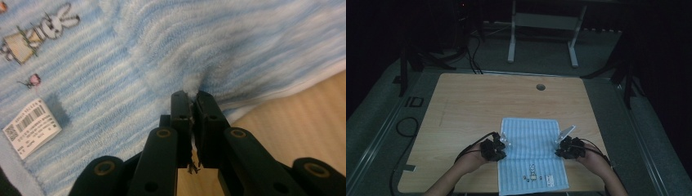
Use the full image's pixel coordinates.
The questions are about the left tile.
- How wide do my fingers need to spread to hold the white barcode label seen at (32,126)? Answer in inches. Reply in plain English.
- For the white barcode label seen at (32,126), the width is 1.6 inches.
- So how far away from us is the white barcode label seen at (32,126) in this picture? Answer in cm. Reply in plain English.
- The white barcode label seen at (32,126) is at a depth of 14.4 centimeters.
